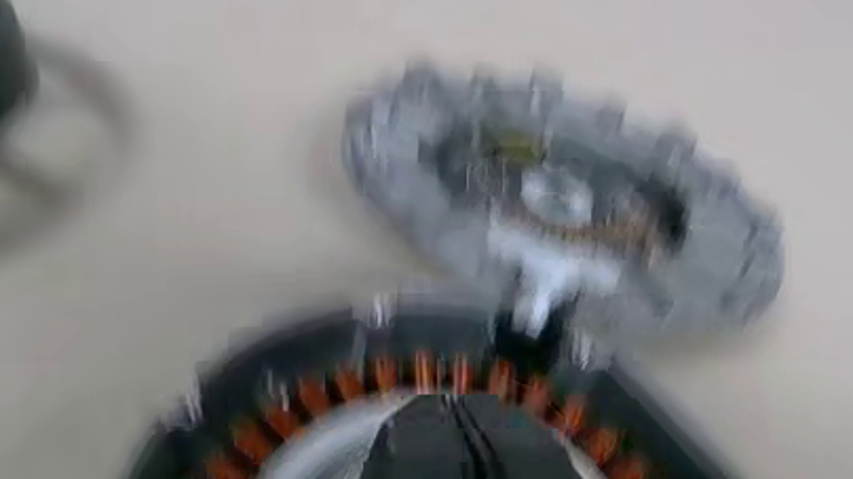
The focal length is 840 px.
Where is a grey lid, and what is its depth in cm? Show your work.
Location: (547, 199)
Edge pixels: (346, 117), (771, 299)
Span in the image = √((771 - 346)² + (299 - 117)²) = 462 px
Actual span ≈ 8.9 cm
Depth = focal length · actual span / span in the image = 840 · 8.9 / 462 = 16.2 cm
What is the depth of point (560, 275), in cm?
14.3
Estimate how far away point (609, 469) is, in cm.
13.2
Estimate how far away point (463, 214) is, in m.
0.155
